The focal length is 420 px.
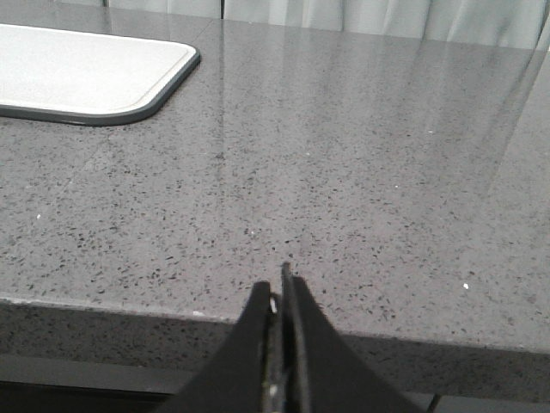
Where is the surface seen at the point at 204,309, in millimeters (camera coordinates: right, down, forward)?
(-30, 49, 186)

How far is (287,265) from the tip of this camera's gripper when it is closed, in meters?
0.092

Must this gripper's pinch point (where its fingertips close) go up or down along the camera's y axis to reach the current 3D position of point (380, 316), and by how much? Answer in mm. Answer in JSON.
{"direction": "down", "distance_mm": 22}

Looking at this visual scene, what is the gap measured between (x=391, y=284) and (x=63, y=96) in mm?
300

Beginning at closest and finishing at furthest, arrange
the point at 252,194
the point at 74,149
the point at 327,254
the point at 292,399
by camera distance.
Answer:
the point at 292,399, the point at 327,254, the point at 252,194, the point at 74,149

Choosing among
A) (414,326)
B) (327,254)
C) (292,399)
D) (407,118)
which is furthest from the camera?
(407,118)

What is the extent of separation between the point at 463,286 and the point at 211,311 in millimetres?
125

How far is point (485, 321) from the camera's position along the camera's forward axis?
19.5 cm

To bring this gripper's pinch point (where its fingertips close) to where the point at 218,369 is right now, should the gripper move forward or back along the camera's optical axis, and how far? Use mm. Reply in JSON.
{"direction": "back", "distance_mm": 43}

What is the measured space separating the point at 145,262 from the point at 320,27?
1.975ft

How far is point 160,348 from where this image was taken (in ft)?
0.615

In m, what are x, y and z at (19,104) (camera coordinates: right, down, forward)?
(-0.196, -0.071, 0.331)

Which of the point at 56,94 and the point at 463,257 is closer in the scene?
the point at 463,257

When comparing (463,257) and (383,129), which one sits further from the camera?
(383,129)

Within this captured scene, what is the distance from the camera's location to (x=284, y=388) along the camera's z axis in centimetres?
10.4

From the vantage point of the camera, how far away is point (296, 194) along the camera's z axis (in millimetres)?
272

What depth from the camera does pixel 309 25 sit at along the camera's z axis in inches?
27.63

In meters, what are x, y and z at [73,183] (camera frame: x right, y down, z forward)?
(-0.121, -0.008, 0.259)

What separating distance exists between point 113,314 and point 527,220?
0.811 ft

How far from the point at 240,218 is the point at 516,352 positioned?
5.84 inches

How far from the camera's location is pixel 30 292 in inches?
7.27

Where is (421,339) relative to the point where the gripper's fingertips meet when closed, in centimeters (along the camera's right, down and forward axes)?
(6.1, 2.9, 6.7)

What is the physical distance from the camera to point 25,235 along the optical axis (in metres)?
0.216

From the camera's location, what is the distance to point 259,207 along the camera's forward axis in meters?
0.255

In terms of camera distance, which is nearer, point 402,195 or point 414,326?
point 414,326

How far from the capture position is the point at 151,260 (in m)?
0.209

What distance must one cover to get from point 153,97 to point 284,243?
0.682 ft
